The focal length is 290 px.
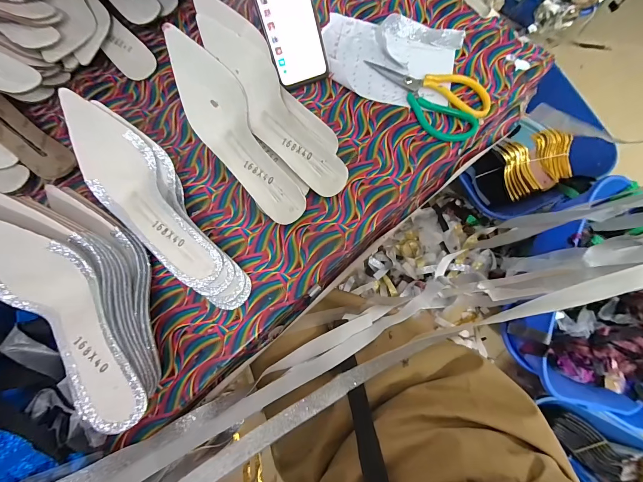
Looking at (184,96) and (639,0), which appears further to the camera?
(639,0)

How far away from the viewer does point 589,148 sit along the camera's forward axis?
101.0 centimetres

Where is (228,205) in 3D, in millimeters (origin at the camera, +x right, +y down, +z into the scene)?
(-129, -50, 409)

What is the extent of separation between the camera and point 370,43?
0.461m

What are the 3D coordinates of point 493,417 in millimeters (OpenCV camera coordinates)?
(208, 213, 357)

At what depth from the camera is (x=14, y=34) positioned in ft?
1.348

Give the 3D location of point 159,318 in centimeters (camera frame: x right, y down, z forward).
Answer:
(-20.8, 9.9, 37.7)

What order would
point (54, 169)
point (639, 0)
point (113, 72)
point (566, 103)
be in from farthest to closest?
point (639, 0), point (566, 103), point (113, 72), point (54, 169)

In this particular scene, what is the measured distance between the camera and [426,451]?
31.8 cm

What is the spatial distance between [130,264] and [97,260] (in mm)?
48

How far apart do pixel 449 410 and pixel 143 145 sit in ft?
1.645

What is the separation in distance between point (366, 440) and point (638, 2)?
193.5 centimetres

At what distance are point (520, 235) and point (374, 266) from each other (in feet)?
1.692

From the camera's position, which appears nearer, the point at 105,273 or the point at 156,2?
the point at 105,273

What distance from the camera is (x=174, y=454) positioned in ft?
1.214

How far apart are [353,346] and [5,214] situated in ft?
1.424

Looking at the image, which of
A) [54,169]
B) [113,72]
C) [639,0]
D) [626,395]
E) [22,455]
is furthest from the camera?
[639,0]

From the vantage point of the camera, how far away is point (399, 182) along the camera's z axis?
409 mm

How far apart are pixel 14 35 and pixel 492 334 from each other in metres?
1.328

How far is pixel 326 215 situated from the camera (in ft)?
1.319

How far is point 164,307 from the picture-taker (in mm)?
388

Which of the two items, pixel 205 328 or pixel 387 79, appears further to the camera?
pixel 387 79

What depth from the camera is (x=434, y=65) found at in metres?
0.456
